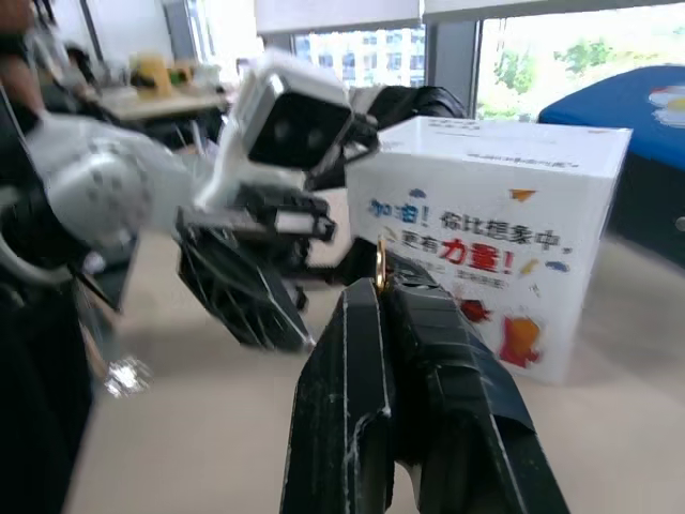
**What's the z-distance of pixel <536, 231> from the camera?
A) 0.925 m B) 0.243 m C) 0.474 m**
B)

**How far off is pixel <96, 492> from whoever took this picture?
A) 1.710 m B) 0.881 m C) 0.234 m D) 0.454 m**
C)

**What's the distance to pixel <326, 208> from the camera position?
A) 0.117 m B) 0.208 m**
B)

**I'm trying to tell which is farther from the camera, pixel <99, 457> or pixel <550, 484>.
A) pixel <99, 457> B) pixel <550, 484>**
A)

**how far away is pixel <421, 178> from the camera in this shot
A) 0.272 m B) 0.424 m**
A)

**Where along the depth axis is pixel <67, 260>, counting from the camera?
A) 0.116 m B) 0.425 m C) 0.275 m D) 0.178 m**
C)

